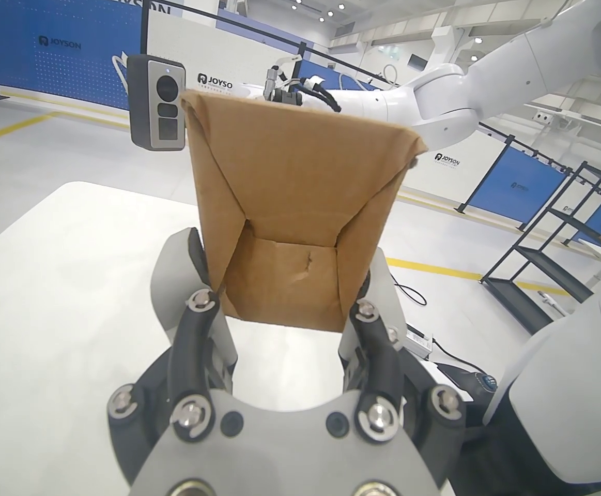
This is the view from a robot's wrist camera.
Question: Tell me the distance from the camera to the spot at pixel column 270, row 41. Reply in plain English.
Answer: Close to 231 cm.

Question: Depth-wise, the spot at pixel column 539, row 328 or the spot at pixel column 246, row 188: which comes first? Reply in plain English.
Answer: That would be the spot at pixel column 246, row 188.

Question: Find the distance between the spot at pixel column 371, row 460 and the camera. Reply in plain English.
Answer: I'd estimate 5 cm.

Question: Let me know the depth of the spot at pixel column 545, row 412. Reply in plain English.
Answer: About 31 cm from the camera.

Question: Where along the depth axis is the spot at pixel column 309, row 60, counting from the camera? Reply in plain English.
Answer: The camera is 242 cm from the spot at pixel column 309, row 60.

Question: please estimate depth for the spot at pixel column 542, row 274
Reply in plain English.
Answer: Close to 264 cm.

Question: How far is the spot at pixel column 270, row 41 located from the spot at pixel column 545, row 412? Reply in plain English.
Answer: About 304 cm, straight-line.

